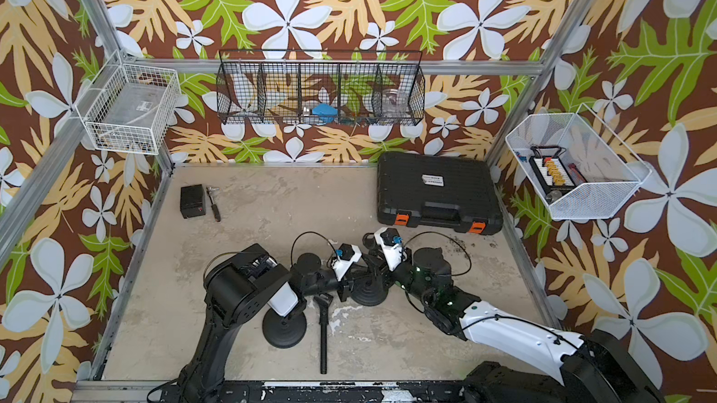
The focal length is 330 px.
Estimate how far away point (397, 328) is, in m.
0.867
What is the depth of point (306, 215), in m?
1.089
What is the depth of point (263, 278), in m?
0.572
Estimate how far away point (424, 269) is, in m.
0.640
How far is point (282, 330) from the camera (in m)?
0.852
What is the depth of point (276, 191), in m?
1.162
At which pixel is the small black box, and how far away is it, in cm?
(192, 201), 107.7 cm
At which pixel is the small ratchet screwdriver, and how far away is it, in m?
(210, 190), 1.134 m
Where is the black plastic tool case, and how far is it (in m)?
(433, 188), 1.074 m
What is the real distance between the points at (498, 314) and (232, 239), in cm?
73.3
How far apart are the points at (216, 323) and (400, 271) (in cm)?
39.8
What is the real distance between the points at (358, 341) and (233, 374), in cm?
31.5
